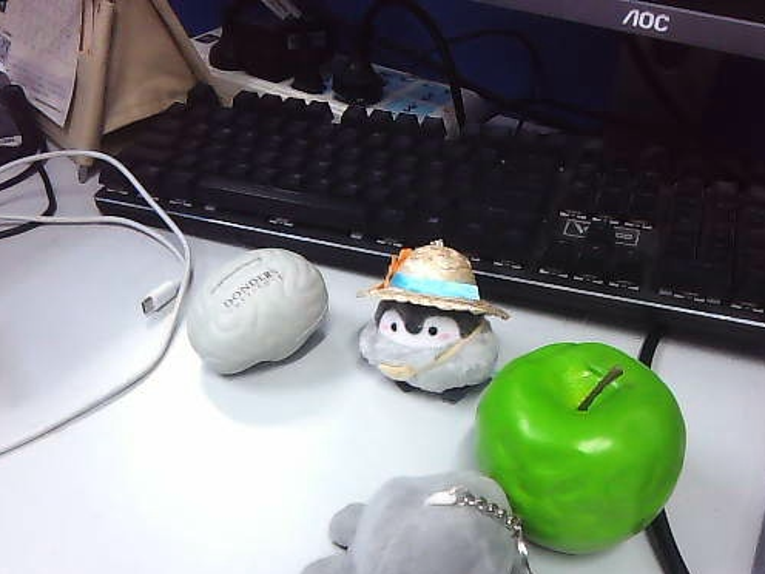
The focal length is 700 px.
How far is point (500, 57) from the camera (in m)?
0.563
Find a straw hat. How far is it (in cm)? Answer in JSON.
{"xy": [427, 276], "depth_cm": 32.4}
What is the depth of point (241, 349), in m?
0.337
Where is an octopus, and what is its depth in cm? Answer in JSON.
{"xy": [431, 571], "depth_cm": 22.6}
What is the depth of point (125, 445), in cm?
32.4
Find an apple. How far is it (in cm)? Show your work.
Pixel: (582, 432)
Endpoints: (526, 353), (641, 529)
Apparent size = sqrt((641 - 526)^2 + (529 - 353)^2) = 210 px
Physical size: about 7.8 cm
Depth = focal length * physical size / apparent size = 700 * 7.8 / 210 = 26.0 cm
